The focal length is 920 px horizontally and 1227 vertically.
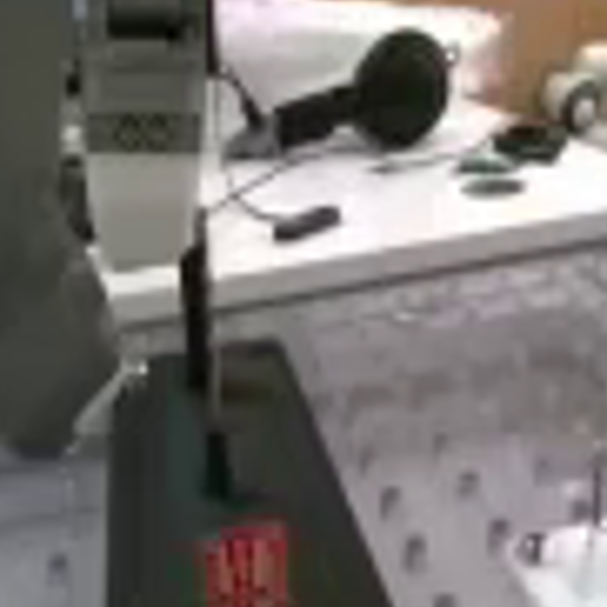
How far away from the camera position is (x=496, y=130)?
1077 millimetres

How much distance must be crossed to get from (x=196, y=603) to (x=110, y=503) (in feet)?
0.201

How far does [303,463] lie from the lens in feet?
0.940

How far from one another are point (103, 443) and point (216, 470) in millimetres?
65

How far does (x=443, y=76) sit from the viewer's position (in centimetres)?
102.2

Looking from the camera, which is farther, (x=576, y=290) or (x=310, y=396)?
(x=576, y=290)

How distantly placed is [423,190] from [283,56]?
11.50 inches

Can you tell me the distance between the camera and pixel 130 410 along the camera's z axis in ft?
1.104

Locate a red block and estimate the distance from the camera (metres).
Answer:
(250, 583), 0.211 metres

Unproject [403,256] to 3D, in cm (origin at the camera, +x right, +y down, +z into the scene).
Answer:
(8.0, -2.9, 73.3)

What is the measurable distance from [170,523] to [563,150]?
30.47 inches

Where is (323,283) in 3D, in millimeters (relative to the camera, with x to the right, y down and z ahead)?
(15, -13, 723)

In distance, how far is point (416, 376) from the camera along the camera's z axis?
0.351 meters

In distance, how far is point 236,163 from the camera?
3.418 ft

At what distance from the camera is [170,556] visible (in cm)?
25.1

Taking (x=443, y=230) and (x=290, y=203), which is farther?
(x=290, y=203)

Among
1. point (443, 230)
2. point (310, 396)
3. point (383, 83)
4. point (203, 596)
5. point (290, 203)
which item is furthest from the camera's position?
point (383, 83)

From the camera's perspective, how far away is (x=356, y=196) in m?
0.873
